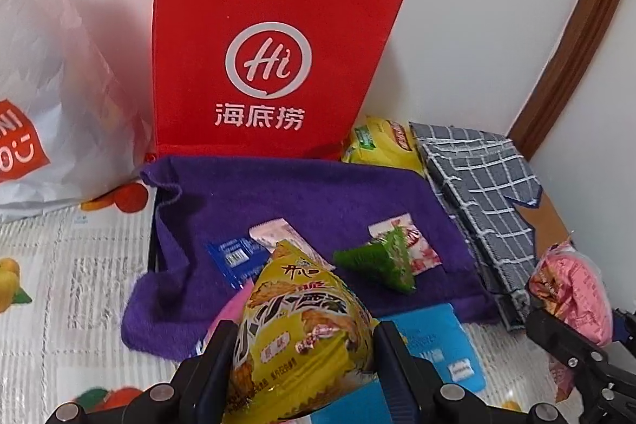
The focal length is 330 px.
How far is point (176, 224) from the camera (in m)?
0.308
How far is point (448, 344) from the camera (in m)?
0.241
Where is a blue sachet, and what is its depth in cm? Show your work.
Location: (238, 256)
Edge pixels: (219, 270), (258, 242)
Size in pixels = sqrt((258 - 219)^2 + (270 - 242)^2) = 48 px
True size ≈ 4.5 cm
Depth = focal length * true size / size in pixels = 330 * 4.5 / 48 = 30.9 cm
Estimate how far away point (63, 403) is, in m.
0.189
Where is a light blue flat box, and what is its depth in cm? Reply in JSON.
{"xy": [443, 343], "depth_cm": 23.9}
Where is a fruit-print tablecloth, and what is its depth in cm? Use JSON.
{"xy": [30, 356], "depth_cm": 19.9}
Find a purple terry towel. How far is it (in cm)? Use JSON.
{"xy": [313, 203], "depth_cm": 38.6}
